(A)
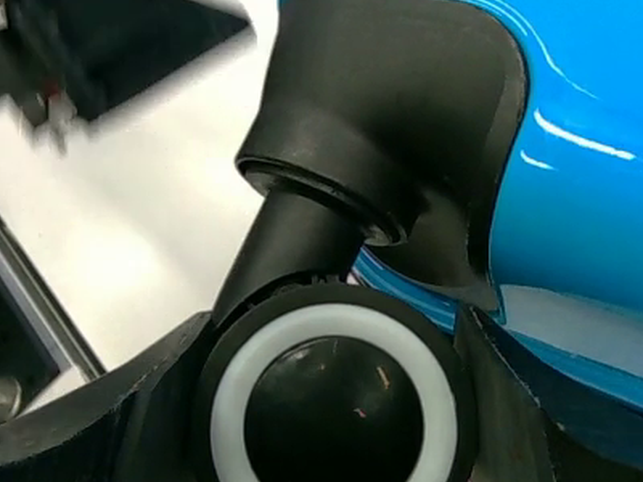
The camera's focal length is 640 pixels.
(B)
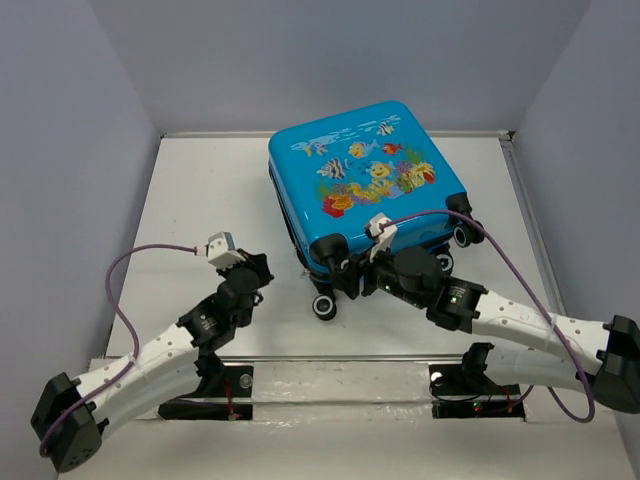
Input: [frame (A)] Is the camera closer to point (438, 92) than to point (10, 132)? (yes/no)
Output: Yes
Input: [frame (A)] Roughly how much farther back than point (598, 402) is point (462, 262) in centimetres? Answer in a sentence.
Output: Point (462, 262) is farther from the camera than point (598, 402) by 5.7 cm.
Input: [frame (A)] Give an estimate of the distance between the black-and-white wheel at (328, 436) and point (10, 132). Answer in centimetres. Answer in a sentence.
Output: A string stretched from the black-and-white wheel at (328, 436) to point (10, 132) would measure 46.7 cm.
